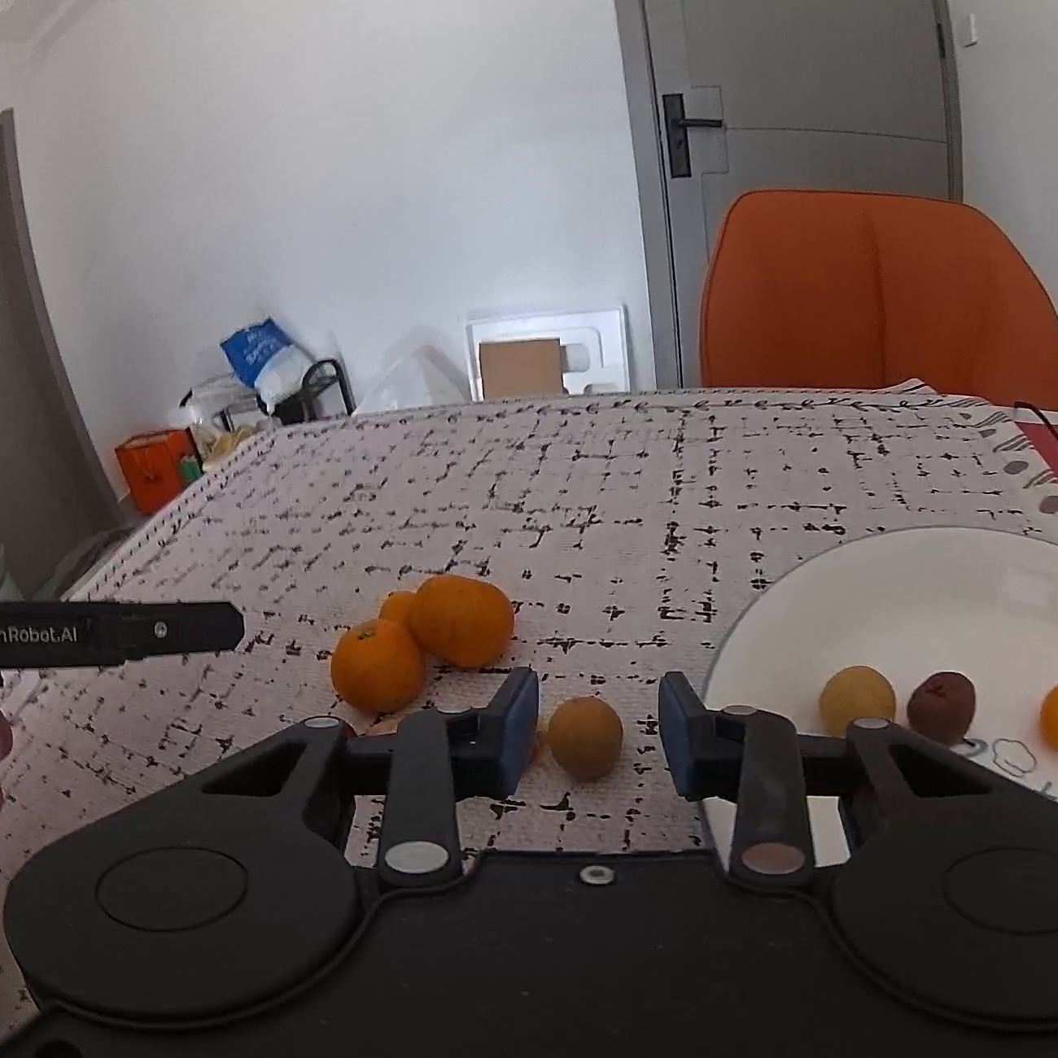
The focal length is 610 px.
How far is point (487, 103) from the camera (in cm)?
131.4
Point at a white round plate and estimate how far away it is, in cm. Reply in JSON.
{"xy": [946, 603], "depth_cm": 21.1}
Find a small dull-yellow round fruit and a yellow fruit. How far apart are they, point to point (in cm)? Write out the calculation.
Small dull-yellow round fruit: pixel (584, 735), depth ≈ 19.0 cm
Yellow fruit: pixel (857, 697), depth ≈ 17.9 cm
Difference across the image ≈ 8.9 cm
Depth difference = 19.0 - 17.9 = 1.1 cm
Straight-line distance = √(difference across the image² + depth difference²) = √(8.9² + 1.1²) = 9.0 cm
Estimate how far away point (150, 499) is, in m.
2.070
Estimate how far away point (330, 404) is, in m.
1.845
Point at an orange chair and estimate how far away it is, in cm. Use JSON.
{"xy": [881, 294], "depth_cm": 64.1}
